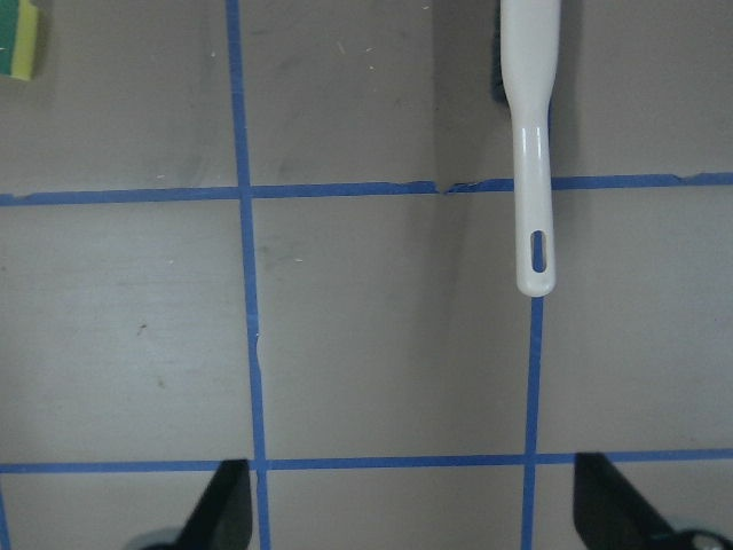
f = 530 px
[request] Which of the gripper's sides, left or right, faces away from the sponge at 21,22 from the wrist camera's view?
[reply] right
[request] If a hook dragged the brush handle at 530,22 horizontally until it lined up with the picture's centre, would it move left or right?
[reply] left
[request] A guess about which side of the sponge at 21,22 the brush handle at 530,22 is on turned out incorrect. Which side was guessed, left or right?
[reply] left
